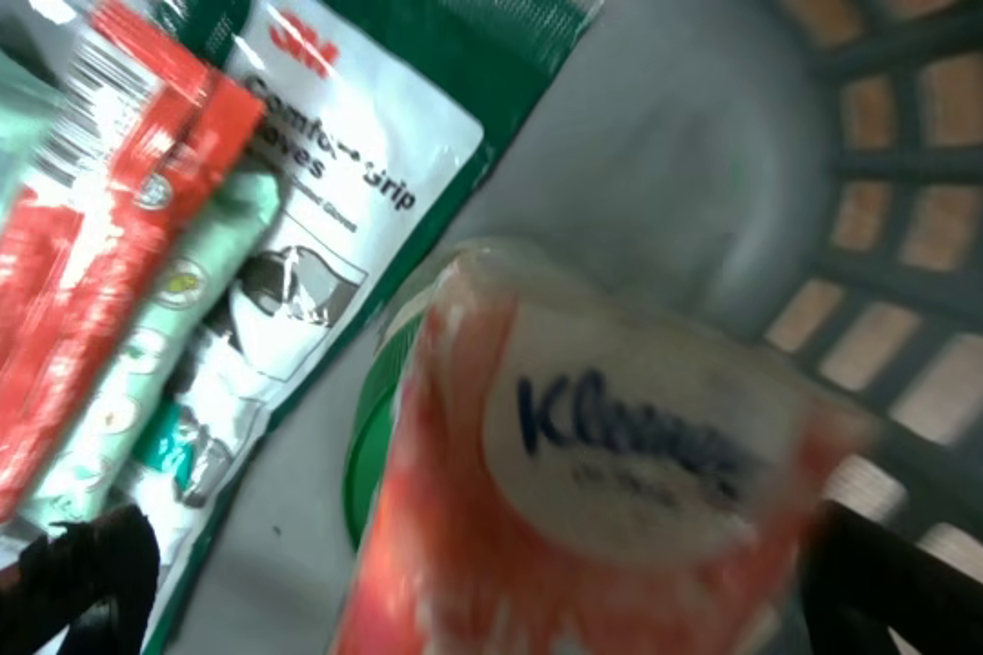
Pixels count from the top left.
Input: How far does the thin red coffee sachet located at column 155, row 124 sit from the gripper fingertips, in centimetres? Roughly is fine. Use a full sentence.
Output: The straight-line distance between the gripper tips and the thin red coffee sachet located at column 155, row 124 is 10 cm.
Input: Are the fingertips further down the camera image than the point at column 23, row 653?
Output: No.
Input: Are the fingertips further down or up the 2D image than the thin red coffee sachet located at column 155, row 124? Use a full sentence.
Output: The fingertips are further down in the 2D image.
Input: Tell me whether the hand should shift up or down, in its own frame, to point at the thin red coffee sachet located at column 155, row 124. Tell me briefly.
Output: Move up.
